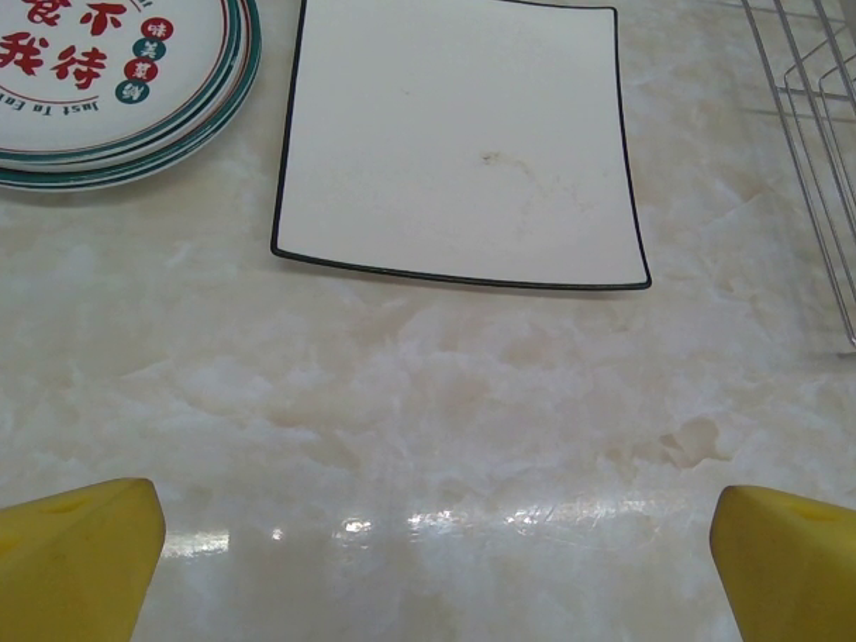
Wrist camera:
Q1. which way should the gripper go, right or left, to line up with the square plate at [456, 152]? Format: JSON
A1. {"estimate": "right"}

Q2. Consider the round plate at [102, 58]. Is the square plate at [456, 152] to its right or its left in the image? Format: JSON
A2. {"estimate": "right"}

